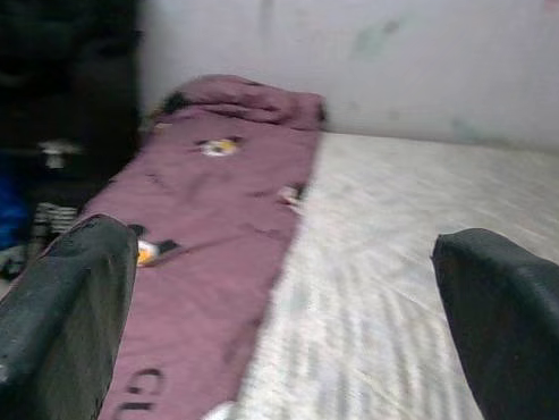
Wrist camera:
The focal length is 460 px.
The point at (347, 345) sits six hundred forty-five millimetres from the camera.
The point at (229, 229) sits eight hundred fifty-seven millimetres from the camera.
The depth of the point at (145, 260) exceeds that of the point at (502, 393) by six hundred ninety millimetres.
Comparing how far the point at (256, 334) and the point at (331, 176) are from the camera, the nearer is the point at (256, 334).
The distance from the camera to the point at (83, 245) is seventy-eight millimetres.
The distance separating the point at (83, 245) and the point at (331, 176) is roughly one thousand sixty-five millimetres.
